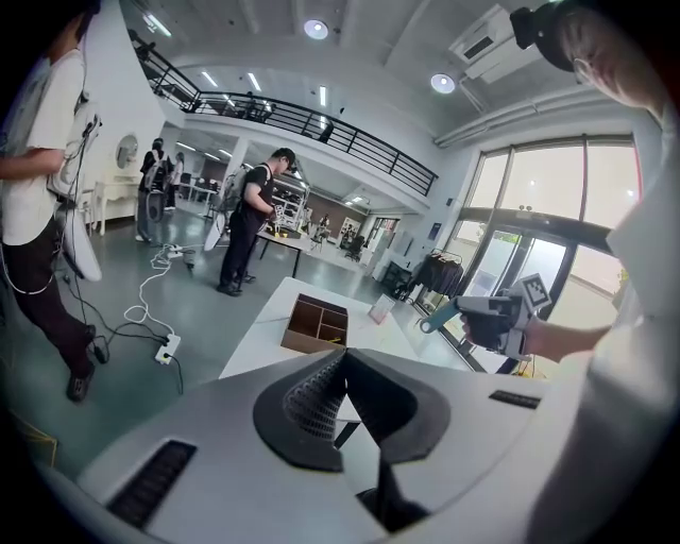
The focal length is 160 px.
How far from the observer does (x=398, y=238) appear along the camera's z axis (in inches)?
180.19

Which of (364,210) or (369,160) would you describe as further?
(364,210)

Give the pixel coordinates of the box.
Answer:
[317,322]

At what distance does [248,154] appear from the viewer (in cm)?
413.3

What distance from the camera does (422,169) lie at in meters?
3.943

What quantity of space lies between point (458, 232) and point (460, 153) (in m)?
2.383

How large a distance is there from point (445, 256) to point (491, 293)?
3.955ft

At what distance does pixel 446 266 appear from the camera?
2759mm

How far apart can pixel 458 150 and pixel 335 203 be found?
14.576ft

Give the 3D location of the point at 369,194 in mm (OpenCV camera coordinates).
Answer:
(918, -2555, 5038)

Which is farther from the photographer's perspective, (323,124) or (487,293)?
(323,124)

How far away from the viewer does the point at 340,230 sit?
6.113 m

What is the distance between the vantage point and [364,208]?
6.035 meters

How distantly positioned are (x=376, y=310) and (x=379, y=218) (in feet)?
18.069

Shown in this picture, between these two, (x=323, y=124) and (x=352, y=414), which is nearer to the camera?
(x=352, y=414)

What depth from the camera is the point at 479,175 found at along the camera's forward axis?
2.933m

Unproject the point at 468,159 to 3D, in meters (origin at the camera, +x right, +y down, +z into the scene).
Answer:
(3.233, -2.861, 2.992)

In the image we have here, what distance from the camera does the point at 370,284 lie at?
4234mm
